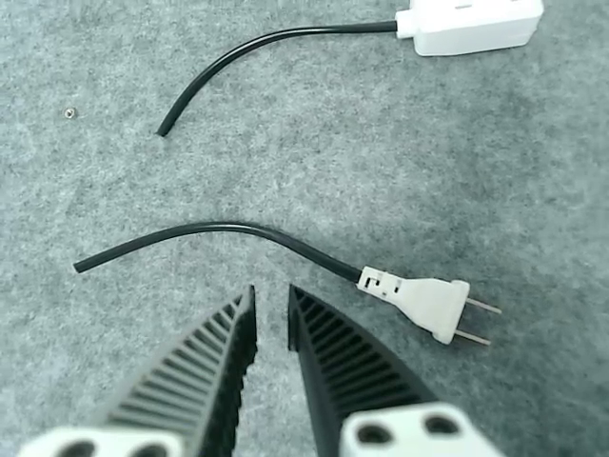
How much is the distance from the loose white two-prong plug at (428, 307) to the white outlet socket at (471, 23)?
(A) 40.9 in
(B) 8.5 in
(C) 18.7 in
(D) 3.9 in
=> D
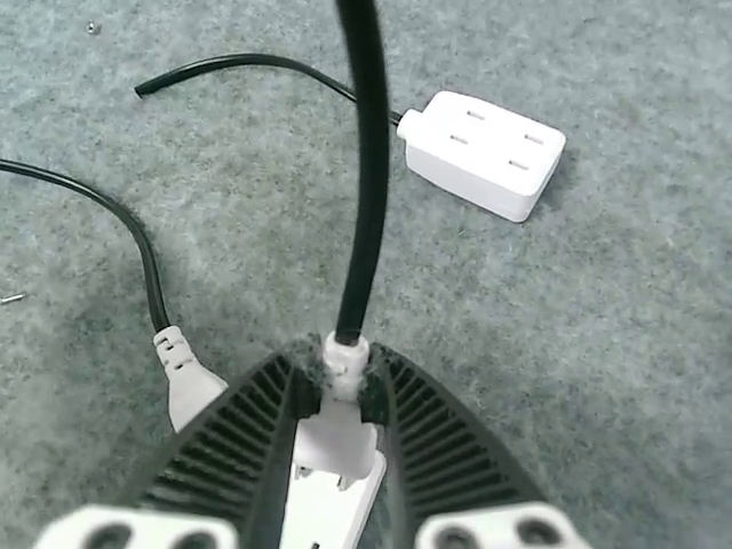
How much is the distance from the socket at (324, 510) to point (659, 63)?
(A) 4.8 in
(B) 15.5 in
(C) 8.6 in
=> C
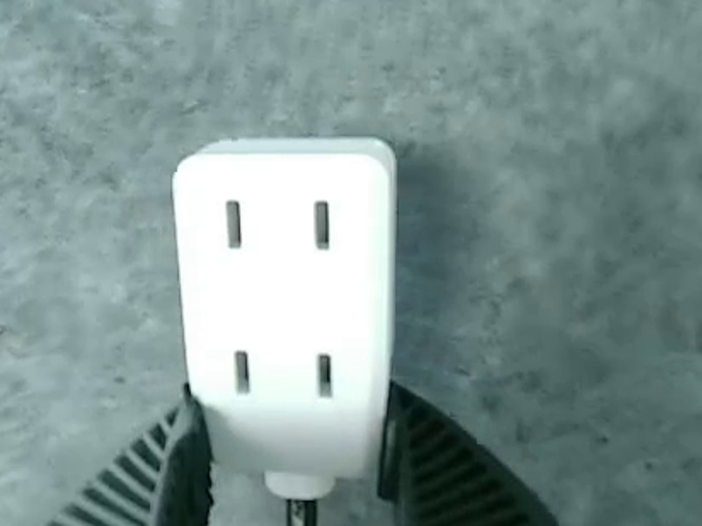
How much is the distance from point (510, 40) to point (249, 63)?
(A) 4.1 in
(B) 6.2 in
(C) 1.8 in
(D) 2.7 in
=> C
